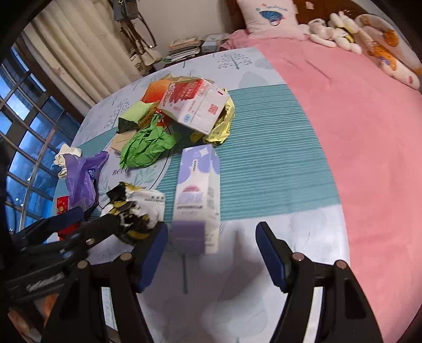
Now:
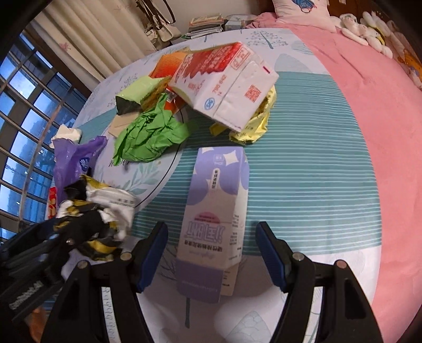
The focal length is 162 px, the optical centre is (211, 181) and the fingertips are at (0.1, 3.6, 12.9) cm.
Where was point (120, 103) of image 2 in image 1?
[121, 123]
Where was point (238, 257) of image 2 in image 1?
[217, 220]
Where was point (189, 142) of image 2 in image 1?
[176, 148]
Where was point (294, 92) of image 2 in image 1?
[253, 102]
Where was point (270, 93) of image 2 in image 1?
[228, 107]
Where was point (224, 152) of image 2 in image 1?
[200, 149]
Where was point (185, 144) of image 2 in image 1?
[174, 150]
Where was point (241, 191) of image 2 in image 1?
[214, 174]
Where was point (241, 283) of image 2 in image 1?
[223, 243]
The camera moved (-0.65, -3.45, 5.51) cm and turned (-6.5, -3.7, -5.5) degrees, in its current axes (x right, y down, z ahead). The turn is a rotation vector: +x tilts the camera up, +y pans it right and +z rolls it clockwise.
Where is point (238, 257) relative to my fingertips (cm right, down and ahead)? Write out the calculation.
Same point in image 1: (217, 220)
Lens distortion: too large to triangulate
Depth by eye ≈ 11.2 cm
Right of the camera ≈ 2.0 cm
Down from the camera ≈ 5.8 cm
From the fingertips = (right, down, depth) − fingertips = (2.0, 5.8, 11.2) − (0.1, 3.6, 12.9) = (1.9, 2.2, -1.7) cm
Is that point where the fingertips would close? maybe
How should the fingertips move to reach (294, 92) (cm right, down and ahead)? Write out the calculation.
Same point in image 1: (253, 102)
Lens distortion: too large to triangulate
Depth by eye ≈ 15.6 cm
Right of the camera ≈ 10.1 cm
Down from the camera ≈ -10.8 cm
From the fingertips = (right, down, depth) − fingertips = (10.1, -10.8, 15.6) − (0.1, 3.6, 12.9) = (10.0, -14.4, 2.7) cm
Is that point where the fingertips would close? no
